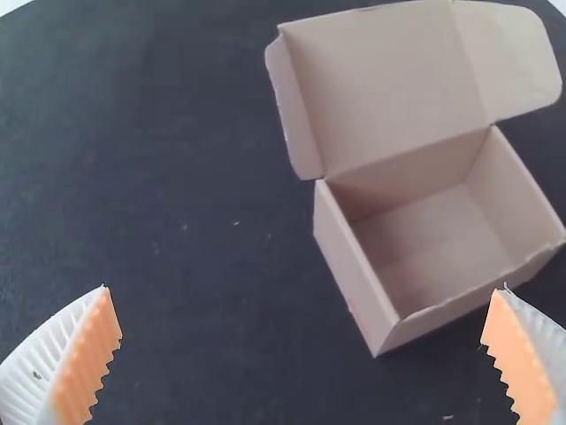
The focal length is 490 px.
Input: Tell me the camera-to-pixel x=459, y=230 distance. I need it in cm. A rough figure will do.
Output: 45 centimeters.
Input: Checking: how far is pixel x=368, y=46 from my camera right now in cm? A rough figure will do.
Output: 36 centimeters.
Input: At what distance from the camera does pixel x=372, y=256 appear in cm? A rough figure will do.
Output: 43 centimeters.
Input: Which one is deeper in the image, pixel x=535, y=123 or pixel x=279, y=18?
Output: Pixel x=279, y=18.
